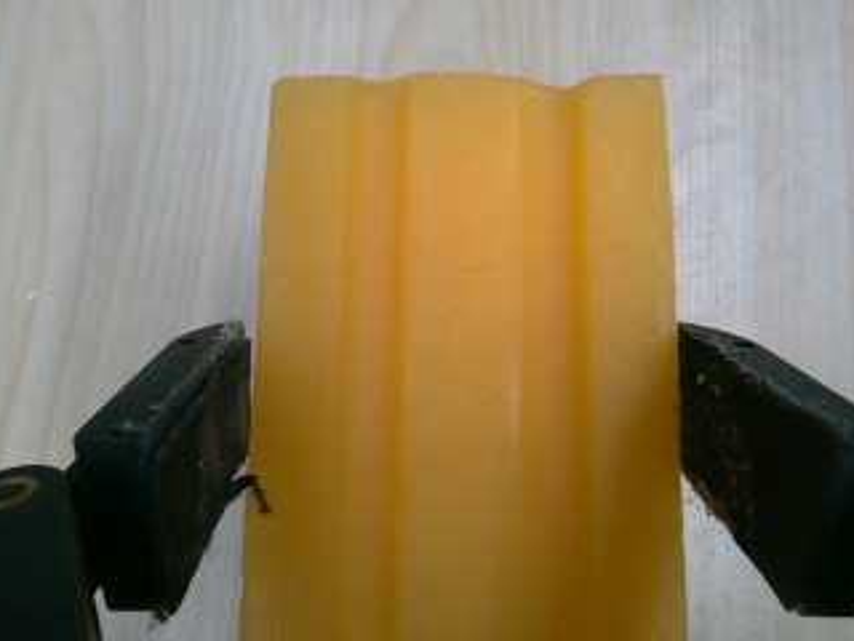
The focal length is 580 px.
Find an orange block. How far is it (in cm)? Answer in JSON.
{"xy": [468, 361], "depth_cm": 9.6}
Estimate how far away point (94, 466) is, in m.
0.06
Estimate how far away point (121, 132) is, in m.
0.20
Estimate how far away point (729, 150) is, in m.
0.19
